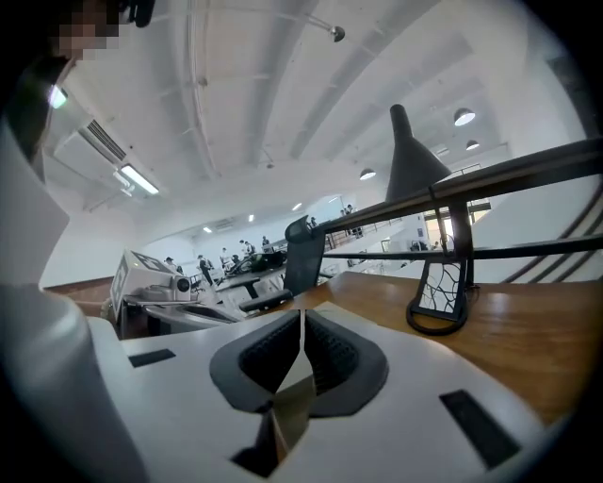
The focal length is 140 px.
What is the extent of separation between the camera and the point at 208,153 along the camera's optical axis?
8.332 feet

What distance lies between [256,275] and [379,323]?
121.2cm

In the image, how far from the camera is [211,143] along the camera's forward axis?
97.24 inches

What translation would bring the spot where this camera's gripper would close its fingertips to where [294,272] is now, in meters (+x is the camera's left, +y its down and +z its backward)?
(0.056, 0.183, -0.952)

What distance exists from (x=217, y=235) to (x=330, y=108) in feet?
16.52

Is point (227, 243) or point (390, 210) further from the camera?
point (227, 243)

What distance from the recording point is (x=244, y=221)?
480.4cm

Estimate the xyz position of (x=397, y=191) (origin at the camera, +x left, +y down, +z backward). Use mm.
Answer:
(-172, -91, -225)

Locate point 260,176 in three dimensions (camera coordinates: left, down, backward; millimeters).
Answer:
(1266, -1918, -3969)

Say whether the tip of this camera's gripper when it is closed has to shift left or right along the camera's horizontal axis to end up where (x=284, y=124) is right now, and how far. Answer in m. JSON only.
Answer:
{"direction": "left", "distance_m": 0.437}

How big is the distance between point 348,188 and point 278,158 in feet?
8.37

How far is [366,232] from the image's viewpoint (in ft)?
16.73

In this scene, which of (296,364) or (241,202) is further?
(241,202)

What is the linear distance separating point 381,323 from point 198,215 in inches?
180.87

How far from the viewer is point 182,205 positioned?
10.949ft

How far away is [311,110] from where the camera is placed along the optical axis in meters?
2.62

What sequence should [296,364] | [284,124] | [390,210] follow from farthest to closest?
[284,124]
[390,210]
[296,364]

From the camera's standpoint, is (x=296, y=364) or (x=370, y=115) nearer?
(x=296, y=364)

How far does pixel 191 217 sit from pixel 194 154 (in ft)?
5.79

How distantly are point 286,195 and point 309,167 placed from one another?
1267 millimetres

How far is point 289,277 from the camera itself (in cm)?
109.8

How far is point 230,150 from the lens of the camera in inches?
116.56

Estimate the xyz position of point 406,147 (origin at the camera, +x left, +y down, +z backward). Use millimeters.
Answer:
(-208, -187, -218)

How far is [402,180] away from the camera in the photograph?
21.7 cm

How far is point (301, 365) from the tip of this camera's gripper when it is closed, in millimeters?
176

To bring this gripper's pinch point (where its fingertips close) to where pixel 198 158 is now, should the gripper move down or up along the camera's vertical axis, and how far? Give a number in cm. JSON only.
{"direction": "up", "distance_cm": 200.5}

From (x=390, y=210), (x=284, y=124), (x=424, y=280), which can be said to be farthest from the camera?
(x=284, y=124)
